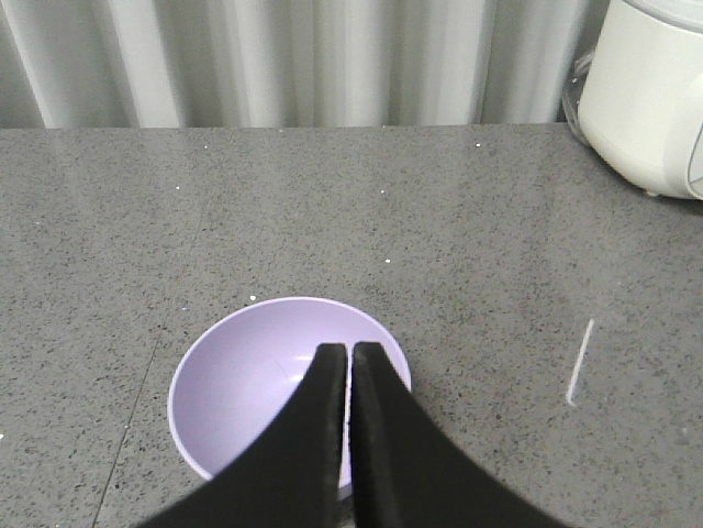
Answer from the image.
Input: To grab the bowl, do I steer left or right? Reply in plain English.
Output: Left, no doubt.
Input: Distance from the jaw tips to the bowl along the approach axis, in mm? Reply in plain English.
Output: Roughly 196 millimetres.
